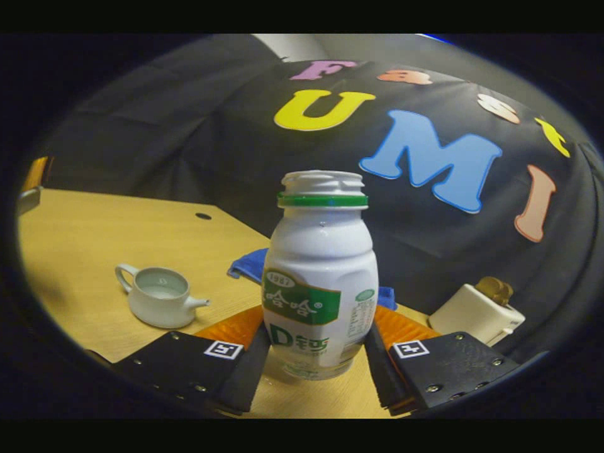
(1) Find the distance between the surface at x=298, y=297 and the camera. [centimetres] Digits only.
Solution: 8
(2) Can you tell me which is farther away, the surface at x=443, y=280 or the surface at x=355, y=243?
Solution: surface at x=443, y=280
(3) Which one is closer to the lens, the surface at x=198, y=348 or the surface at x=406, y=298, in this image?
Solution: surface at x=198, y=348
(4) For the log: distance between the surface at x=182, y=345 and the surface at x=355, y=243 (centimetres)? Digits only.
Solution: 10
